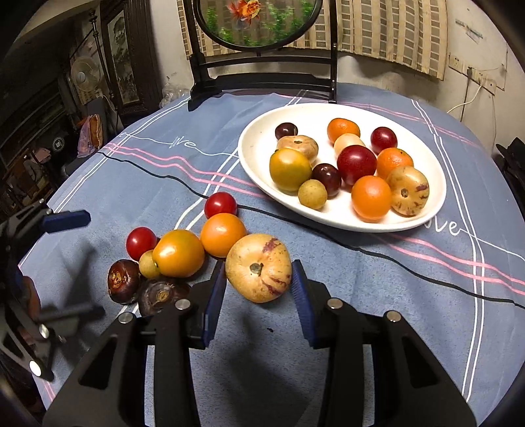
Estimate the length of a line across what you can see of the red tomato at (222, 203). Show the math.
Physical span ≈ 2.9 cm
Opposite edges: (204, 206), (236, 202)
Span in the image = √((236 − 204)² + (206 − 202)²) = 32 px
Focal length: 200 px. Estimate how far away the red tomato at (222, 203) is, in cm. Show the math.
Distance = focal length × physical span ÷ span in the image = 200 × 2.9 ÷ 32 = 18.1 cm
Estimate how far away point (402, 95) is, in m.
0.695
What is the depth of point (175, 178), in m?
0.231
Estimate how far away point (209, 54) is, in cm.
87.3
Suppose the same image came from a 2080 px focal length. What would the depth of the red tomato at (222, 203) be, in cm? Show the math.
Distance = focal length × physical span ÷ span in the image = 2080 × 2.9 ÷ 32 = 188.5 cm
